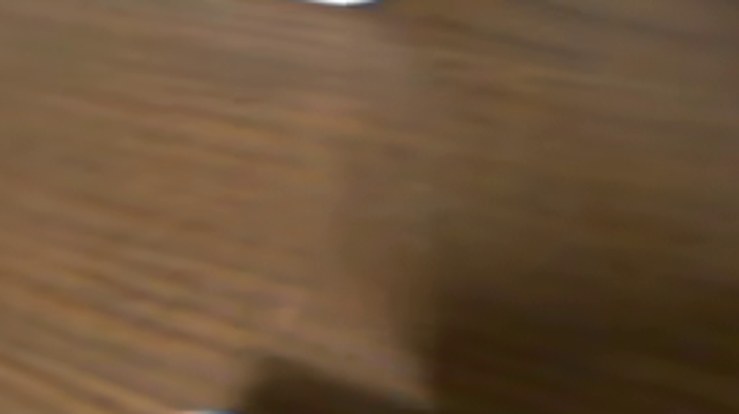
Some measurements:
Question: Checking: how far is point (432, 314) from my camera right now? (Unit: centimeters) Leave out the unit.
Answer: 18.9

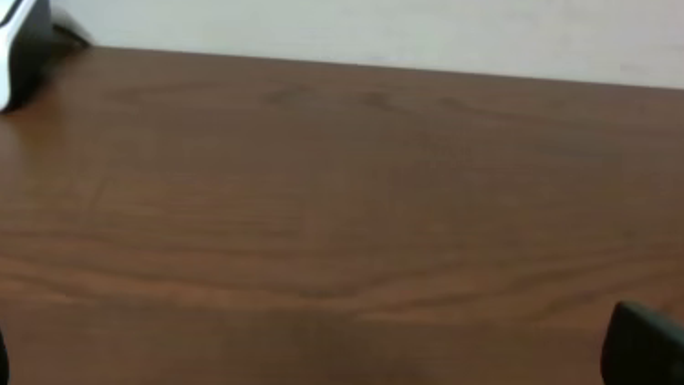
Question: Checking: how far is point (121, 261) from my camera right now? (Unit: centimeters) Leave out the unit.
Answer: 32.9

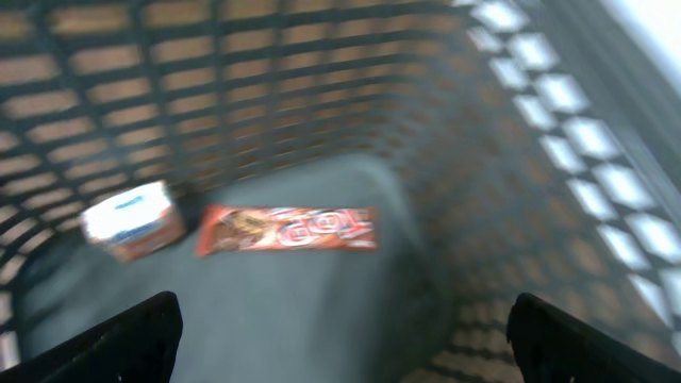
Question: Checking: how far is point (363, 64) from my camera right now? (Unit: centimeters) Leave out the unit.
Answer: 26.6

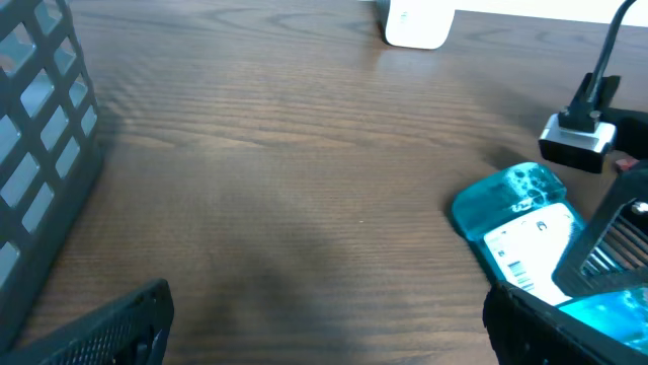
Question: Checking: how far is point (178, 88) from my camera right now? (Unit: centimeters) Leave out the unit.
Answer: 32.6

